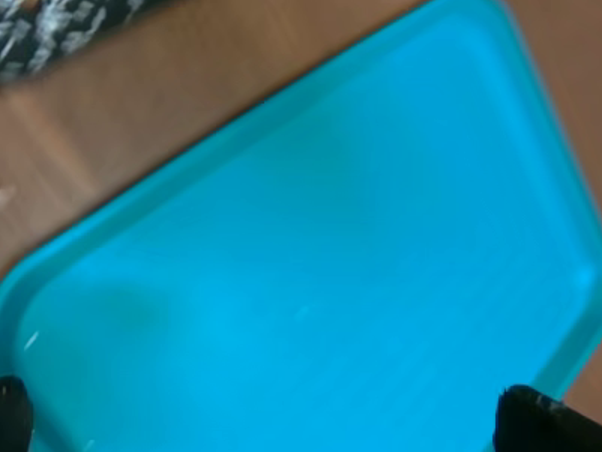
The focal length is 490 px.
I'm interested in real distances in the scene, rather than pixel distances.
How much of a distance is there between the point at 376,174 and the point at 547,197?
0.180 m

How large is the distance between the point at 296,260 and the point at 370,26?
0.531 ft

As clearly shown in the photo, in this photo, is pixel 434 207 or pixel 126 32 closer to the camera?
pixel 126 32

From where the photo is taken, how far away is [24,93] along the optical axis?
21.1 cm

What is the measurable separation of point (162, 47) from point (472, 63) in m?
0.234

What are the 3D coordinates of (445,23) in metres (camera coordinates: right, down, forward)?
(0.102, -0.145, 0.356)

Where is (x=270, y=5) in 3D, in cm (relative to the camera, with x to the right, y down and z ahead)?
(-1.8, -12.8, 28.2)

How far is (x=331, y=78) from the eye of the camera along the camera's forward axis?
0.297 metres

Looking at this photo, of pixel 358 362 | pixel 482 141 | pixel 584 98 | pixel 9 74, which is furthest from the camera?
pixel 584 98

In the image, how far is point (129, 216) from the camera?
9.08 inches

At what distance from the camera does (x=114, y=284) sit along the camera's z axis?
22.6 centimetres

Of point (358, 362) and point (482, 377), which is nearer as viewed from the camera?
point (358, 362)

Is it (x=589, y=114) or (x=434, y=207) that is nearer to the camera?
(x=434, y=207)

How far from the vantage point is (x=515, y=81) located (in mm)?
387

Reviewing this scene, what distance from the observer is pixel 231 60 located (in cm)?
26.7

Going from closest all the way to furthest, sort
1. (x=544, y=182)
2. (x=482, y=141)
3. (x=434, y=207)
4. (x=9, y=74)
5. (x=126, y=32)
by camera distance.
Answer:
1. (x=9, y=74)
2. (x=126, y=32)
3. (x=434, y=207)
4. (x=482, y=141)
5. (x=544, y=182)

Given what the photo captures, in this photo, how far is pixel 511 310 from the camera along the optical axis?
0.378m

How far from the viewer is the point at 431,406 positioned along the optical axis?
330 millimetres

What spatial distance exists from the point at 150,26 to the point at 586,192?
36.2 cm

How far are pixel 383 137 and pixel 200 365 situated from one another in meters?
0.182

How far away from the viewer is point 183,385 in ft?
0.793

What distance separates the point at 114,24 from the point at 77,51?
2.3 centimetres

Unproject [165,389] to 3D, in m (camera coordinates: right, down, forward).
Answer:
(-0.067, 0.081, 0.237)
